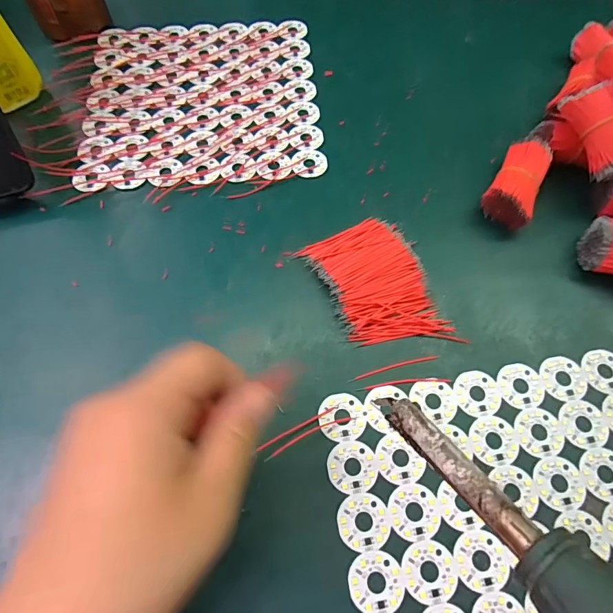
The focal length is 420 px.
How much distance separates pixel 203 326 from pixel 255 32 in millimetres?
332

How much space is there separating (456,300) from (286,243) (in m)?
0.137

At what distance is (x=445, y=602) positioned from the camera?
23.3 cm

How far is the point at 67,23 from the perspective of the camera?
0.417m

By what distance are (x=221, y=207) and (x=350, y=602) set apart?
0.932 feet

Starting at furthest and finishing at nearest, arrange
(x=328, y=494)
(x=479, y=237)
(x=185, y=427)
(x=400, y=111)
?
(x=400, y=111), (x=479, y=237), (x=328, y=494), (x=185, y=427)

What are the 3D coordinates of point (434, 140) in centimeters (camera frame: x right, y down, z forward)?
(11.6, -15.0, 38.1)

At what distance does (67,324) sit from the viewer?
0.306m

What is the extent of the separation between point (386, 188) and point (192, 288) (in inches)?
7.11

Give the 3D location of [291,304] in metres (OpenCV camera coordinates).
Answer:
(-0.011, -0.002, 0.312)

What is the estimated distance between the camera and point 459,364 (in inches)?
11.54

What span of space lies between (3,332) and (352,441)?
25.5cm

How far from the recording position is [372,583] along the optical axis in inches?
9.33

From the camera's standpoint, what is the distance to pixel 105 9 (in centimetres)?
43.8

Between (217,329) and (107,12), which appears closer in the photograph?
(217,329)

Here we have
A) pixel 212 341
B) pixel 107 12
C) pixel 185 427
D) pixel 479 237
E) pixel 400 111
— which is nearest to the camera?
pixel 185 427

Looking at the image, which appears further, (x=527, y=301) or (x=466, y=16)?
(x=466, y=16)

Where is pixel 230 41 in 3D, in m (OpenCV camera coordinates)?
(-0.078, -0.272, 0.434)

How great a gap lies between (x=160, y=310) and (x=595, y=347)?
1.025 ft

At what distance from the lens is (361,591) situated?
235 millimetres

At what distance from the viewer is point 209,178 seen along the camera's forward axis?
359 mm

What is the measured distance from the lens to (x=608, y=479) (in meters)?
0.261

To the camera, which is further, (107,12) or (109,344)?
(107,12)
